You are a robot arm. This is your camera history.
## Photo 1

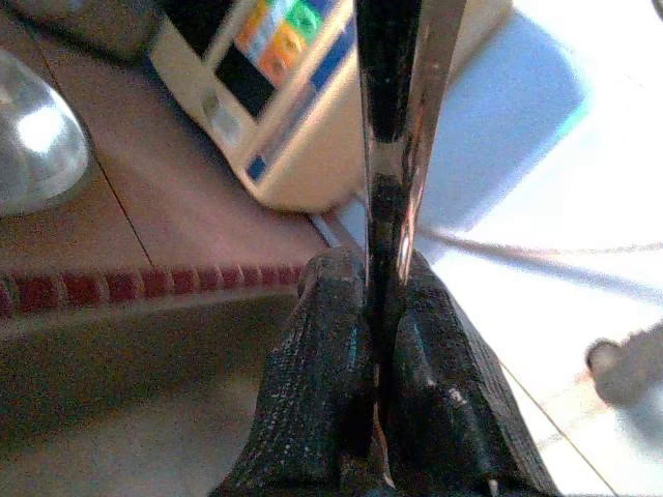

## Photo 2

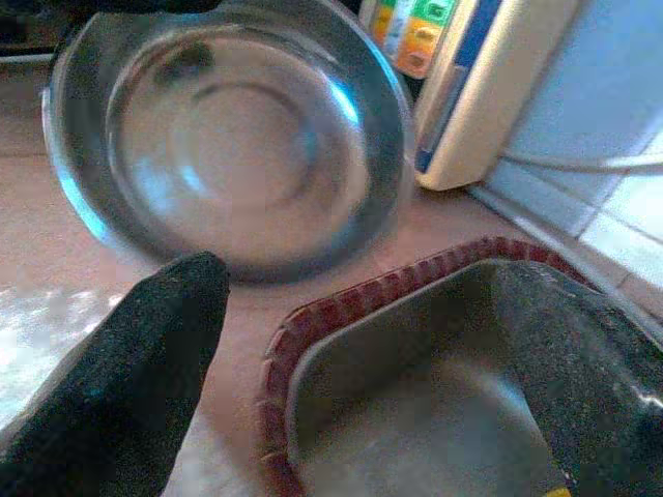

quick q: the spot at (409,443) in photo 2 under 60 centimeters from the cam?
Yes.
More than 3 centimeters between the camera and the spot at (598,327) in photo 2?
Yes.
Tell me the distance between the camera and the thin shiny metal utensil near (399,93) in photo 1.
Relative to the camera, the thin shiny metal utensil near (399,93) in photo 1 sits at a depth of 5.5 centimeters.
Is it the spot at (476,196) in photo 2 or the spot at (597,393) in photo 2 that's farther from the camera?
Seen from the camera, of the spot at (476,196) in photo 2 and the spot at (597,393) in photo 2 the further one is the spot at (476,196) in photo 2.
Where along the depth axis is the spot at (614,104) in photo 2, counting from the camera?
The depth of the spot at (614,104) in photo 2 is 38.2 centimeters.
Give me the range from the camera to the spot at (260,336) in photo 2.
The camera is separated from the spot at (260,336) in photo 2 by 20.0 centimeters.
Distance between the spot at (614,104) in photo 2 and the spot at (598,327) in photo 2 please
The distance of the spot at (614,104) in photo 2 from the spot at (598,327) in photo 2 is about 41.1 centimeters.
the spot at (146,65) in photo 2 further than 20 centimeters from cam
No.
